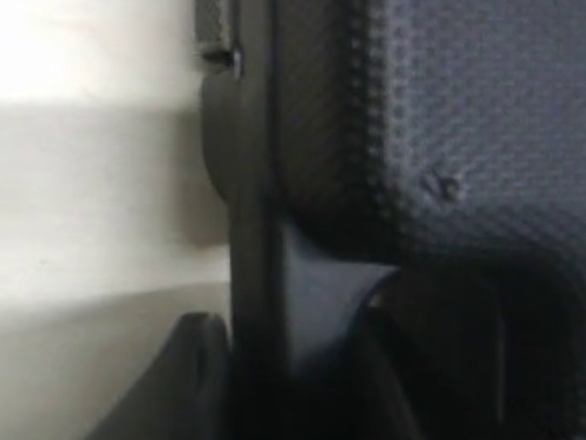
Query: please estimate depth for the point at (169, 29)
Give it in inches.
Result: 5 in
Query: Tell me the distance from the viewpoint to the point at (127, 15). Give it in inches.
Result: 5 in
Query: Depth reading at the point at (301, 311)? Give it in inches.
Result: 4 in
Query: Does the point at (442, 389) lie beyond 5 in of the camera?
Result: no
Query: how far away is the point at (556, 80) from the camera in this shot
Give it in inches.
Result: 4 in
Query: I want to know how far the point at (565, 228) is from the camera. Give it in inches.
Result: 4 in
